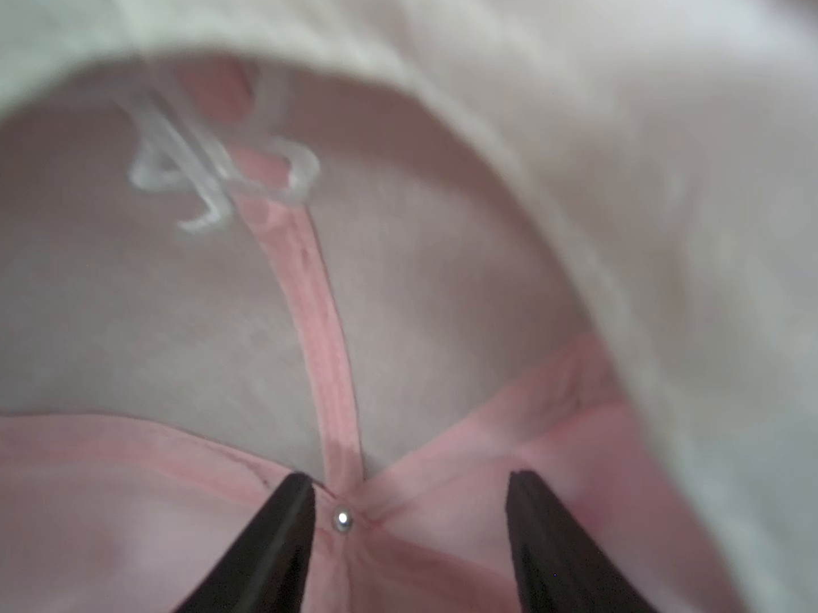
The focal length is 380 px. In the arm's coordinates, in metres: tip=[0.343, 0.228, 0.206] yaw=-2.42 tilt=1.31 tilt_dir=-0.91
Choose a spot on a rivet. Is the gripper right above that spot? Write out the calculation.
Rivet: at (342, 516)
Going straight down, the gripper lands at: (377, 528)
Gap right in the image ≈ -0.010 m
Gap up in the image ≈ 0.002 m
Image right, in the arm's axes = (cos(yaw), sin(yaw)) = (cos(-2.42), sin(-2.42)) = (-0.751, -0.661)
Image up, in the arm's axes = (-sin(yaw), cos(yaw)) = (0.661, -0.751)
Move = gap right * image right + gap up * image up = -0.010 * (-0.751, -0.661) + 0.002 * (0.661, -0.751) = (0.009, 0.005) m
Target = tip + move = (0.343, 0.228) + (0.009, 0.005) = (0.352, 0.233) m
Length of the move = sqrt(0.009^2 + 0.005^2) = 0.010 m
Lined up (within 0.02 m)? 0.010 < 0.02, so yes
